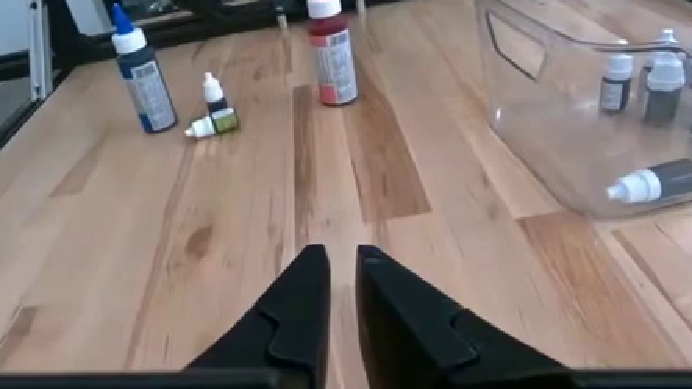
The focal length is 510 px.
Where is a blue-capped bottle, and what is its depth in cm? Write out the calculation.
Position in the image: (138, 61)
Edges: (116, 3), (162, 130)
Span in pixels = sqrt((162 - 116)^2 + (130 - 3)^2) = 135 px
Actual span ≈ 12.0 cm
Distance from the camera = focal length * actual span / span in pixels = 510 * 12.0 / 135 = 45.3 cm
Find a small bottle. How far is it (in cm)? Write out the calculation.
Position in the image: (328, 22)
Edges: (309, 38), (348, 31)
Span in pixels = sqrt((348 - 309)^2 + (38 - 31)^2) = 40 px
Actual span ≈ 3.4 cm
Distance from the camera = focal length * actual span / span in pixels = 510 * 3.4 / 40 = 43.4 cm
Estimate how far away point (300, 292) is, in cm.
8.0
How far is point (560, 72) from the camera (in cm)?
26.7
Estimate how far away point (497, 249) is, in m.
0.282
